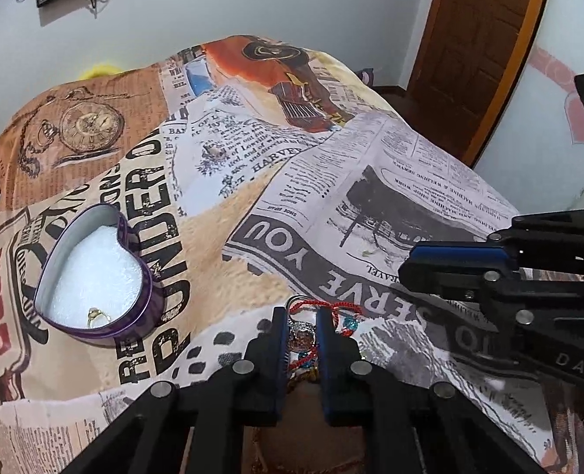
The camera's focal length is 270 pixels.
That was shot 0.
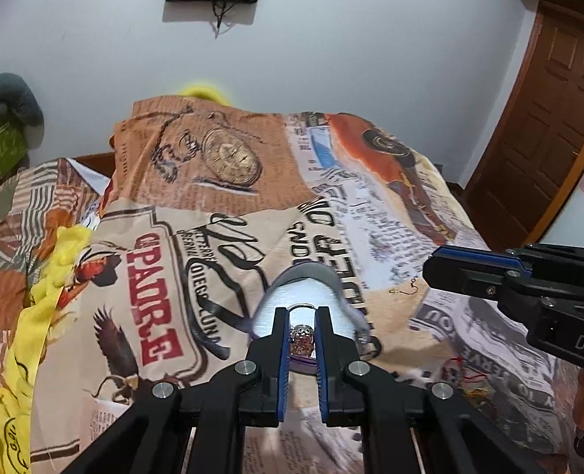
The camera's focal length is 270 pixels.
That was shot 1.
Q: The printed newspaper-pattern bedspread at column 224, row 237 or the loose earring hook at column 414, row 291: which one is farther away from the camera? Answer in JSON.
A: {"result": "printed newspaper-pattern bedspread"}
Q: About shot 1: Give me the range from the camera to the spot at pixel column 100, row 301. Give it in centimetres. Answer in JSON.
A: {"result_cm": 19.5}
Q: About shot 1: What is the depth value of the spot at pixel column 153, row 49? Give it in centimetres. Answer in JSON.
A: {"result_cm": 88.4}
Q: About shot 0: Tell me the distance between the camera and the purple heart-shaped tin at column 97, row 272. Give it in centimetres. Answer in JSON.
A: {"result_cm": 15.1}
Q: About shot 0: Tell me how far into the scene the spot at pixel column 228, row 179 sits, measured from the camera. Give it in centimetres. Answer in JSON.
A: {"result_cm": 22.5}
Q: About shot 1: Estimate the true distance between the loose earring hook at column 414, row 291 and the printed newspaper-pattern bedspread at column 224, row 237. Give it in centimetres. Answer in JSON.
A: {"result_cm": 23.1}
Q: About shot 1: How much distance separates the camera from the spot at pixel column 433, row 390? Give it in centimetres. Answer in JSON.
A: {"result_cm": 6.2}
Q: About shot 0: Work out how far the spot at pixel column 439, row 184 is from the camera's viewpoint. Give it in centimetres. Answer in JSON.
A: {"result_cm": 24.4}
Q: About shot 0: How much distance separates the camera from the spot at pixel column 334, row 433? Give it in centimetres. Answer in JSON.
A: {"result_cm": 9.3}
